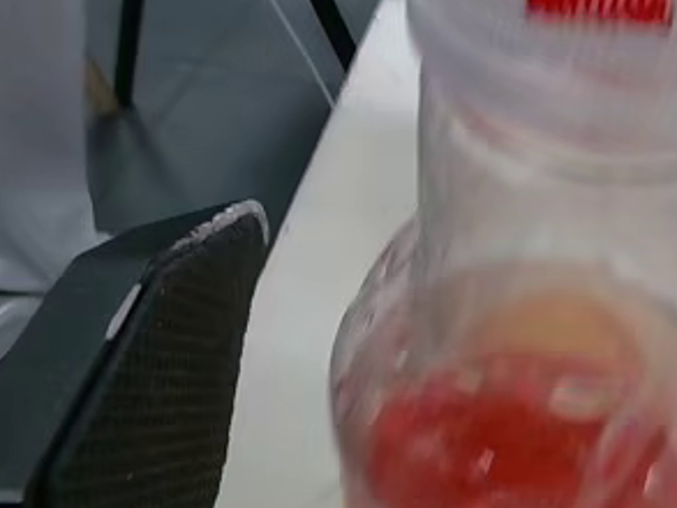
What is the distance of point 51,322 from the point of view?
0.074 meters

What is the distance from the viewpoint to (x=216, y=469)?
9.1 cm

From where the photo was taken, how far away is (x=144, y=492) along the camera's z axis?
0.242ft

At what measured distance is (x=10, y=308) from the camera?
46.1 cm

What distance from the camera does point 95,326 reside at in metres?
0.072

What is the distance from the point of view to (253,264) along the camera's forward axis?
0.101 metres

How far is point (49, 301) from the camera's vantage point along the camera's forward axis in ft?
0.255

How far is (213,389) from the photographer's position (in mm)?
90

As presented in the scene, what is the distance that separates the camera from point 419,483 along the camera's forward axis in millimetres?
118
